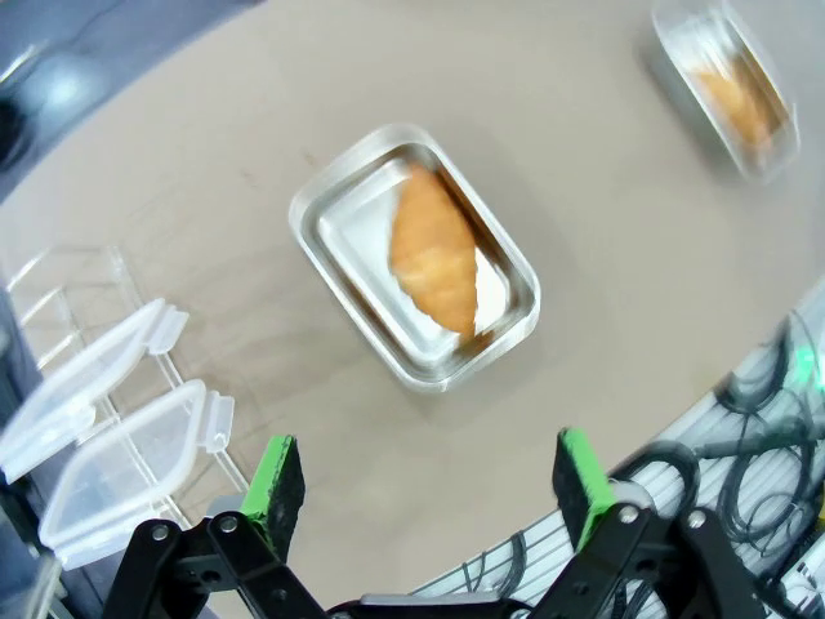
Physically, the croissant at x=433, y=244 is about 11.6 cm in length.
